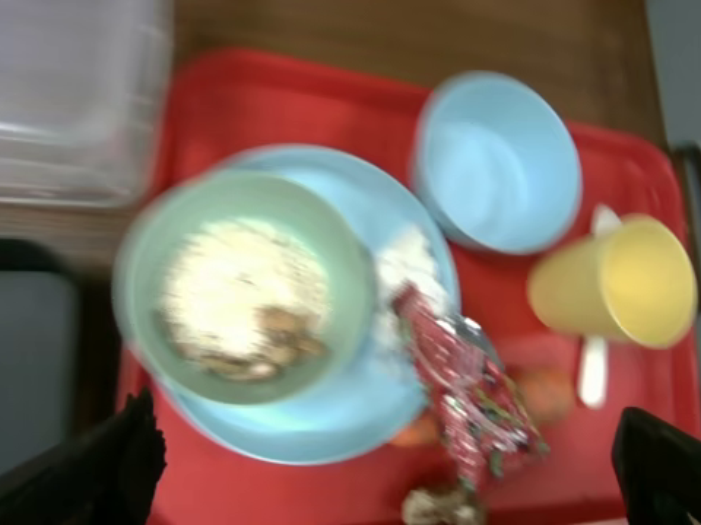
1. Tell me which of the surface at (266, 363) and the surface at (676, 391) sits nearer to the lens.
In this photo, of the surface at (266, 363) and the surface at (676, 391), the one closer to the camera is the surface at (266, 363).
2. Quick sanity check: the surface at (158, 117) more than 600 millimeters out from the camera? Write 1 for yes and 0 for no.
0
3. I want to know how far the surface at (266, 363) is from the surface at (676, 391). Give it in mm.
The distance from the surface at (266, 363) to the surface at (676, 391) is 327 millimeters.
